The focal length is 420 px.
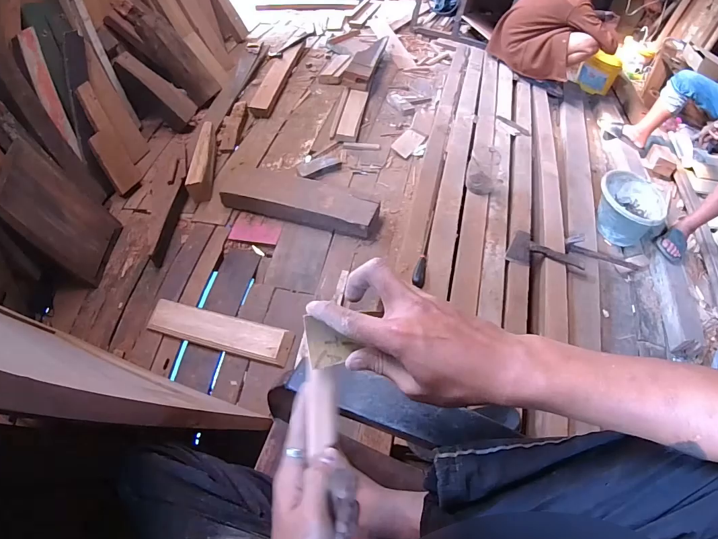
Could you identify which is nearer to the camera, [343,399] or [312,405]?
[312,405]

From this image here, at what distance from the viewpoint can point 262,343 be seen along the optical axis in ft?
3.659

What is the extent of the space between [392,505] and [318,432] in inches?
7.26

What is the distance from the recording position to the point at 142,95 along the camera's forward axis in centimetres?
168.1

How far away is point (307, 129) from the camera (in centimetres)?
165.6

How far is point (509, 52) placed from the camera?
1737 mm

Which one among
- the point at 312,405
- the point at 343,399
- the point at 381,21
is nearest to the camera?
the point at 312,405

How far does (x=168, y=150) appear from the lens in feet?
5.207

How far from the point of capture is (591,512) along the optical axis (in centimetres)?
24.9

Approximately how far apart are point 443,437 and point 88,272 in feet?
4.526

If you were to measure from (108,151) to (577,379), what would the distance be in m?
1.690

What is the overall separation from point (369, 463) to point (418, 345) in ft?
1.319

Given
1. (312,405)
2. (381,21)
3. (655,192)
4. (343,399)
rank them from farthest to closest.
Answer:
(381,21) > (655,192) > (343,399) > (312,405)

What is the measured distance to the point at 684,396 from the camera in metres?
0.203

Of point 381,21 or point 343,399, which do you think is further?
point 381,21

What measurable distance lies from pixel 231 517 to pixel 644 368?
47.1 centimetres

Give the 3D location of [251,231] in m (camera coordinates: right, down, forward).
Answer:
(-0.370, -0.135, 1.385)

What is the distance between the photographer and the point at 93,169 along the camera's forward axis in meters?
1.372

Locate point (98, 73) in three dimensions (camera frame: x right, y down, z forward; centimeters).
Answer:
(-109.7, -80.3, 129.3)

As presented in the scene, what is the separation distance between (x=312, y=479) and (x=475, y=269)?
93.2cm

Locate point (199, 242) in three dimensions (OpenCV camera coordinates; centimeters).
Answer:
(-55.5, -10.2, 135.5)

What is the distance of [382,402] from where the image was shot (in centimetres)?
42.8
